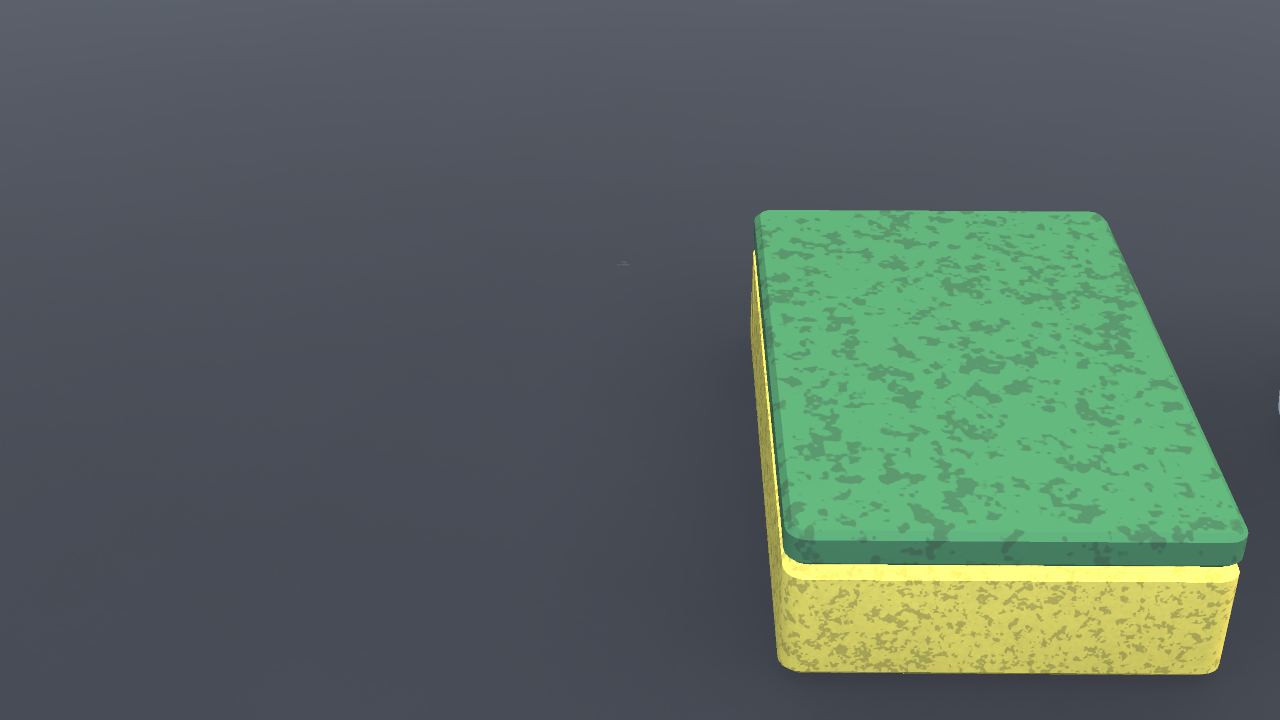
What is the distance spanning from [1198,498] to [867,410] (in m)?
0.050

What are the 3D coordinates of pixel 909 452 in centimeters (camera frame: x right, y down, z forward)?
(4.0, 1.4, 26.9)

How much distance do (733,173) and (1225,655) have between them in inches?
7.00

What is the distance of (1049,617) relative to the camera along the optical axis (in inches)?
10.19

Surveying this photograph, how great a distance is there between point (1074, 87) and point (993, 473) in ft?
0.706

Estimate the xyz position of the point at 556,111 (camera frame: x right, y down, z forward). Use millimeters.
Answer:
(-20, -61, 440)

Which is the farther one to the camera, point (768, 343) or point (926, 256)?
point (926, 256)

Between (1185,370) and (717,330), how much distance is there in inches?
3.49

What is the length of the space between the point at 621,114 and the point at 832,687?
207 millimetres

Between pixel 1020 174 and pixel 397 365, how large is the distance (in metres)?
0.156

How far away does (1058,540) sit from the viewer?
0.252m

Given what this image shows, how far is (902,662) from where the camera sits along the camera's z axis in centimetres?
26.4

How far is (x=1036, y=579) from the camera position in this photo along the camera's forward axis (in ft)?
0.838

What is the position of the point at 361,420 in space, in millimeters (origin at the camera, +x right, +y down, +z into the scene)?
(-50, 11, 325)

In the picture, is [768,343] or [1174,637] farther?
[768,343]

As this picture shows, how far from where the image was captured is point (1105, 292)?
1.016ft

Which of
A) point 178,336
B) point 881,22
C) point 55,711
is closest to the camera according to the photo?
point 55,711

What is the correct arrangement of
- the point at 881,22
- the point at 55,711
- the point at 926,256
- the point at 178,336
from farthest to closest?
the point at 881,22
the point at 178,336
the point at 926,256
the point at 55,711

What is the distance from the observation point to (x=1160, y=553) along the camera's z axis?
9.95 inches

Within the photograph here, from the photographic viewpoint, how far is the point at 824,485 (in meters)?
0.261

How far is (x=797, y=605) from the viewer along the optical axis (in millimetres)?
258

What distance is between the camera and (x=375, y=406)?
32.9 centimetres
